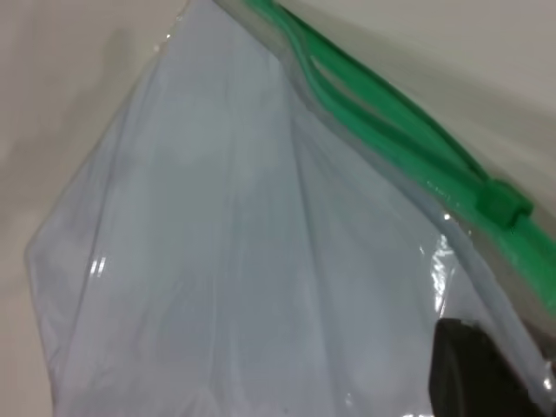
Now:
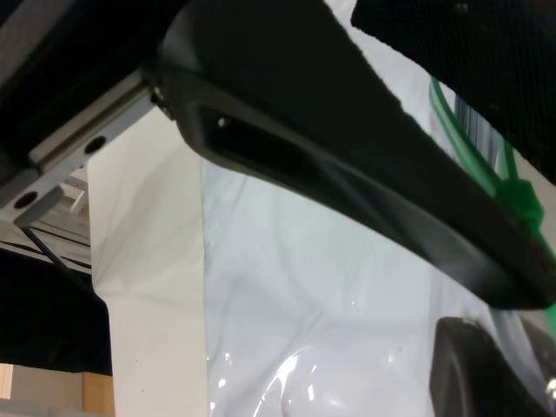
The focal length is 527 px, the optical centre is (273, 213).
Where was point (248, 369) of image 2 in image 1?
out of view
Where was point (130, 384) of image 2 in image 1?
out of view
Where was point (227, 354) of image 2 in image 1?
out of view
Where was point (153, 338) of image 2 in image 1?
out of view
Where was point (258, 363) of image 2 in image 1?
out of view
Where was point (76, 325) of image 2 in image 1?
out of view
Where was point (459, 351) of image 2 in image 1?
on the gripper
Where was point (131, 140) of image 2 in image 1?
out of view
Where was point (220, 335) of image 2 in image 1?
out of view
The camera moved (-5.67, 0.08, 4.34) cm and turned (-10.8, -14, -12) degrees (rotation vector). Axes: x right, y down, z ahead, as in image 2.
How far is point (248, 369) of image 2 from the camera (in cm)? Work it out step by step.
Same point in image 1: out of view, so can't triangulate
Depth by eye: about 28.2 cm
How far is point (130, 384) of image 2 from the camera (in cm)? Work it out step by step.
Same point in image 1: out of view, so can't triangulate
Depth by eye: about 37.4 cm
